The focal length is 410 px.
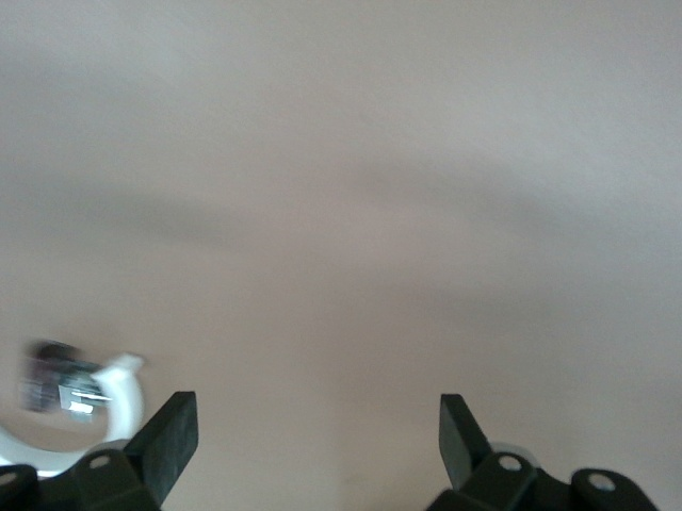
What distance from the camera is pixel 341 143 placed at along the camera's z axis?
0.339 meters

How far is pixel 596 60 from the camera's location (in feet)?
1.072

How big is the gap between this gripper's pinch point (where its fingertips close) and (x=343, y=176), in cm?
22.7

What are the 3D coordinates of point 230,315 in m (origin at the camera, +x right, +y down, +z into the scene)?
(-0.106, 0.052, 0.385)

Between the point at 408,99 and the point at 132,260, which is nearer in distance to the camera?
the point at 408,99

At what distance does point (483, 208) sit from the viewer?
1.189ft

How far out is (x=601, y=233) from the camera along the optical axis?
376 mm

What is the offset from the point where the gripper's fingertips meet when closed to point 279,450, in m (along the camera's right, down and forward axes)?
(-0.059, 0.143, 0.276)

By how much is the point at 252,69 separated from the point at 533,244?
284 millimetres

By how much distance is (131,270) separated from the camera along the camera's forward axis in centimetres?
36.6

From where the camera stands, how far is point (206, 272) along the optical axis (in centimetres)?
37.0

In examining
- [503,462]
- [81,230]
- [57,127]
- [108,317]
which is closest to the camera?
[503,462]

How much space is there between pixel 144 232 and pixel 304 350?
0.181 metres

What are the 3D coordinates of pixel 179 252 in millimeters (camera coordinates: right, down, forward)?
(-145, -6, 363)

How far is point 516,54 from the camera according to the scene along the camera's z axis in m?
0.323

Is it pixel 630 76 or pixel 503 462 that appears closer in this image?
pixel 503 462

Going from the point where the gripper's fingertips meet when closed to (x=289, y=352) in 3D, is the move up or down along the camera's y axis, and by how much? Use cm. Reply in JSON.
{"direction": "down", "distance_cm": 2.8}

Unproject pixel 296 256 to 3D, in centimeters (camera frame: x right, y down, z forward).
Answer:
(-4.2, -0.4, 36.9)

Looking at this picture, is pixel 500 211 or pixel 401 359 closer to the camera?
pixel 500 211

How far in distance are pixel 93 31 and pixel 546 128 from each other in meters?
0.362

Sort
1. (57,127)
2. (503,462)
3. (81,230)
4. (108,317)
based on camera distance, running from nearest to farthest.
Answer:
(503,462), (57,127), (81,230), (108,317)

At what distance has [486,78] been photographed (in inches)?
12.90

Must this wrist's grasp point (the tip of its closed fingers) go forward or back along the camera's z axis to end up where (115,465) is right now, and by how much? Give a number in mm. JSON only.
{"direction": "back", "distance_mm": 62}

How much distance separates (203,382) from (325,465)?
0.164 meters

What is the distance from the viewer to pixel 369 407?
0.428 m

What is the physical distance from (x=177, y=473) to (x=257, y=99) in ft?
0.903

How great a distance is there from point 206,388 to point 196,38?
0.313m
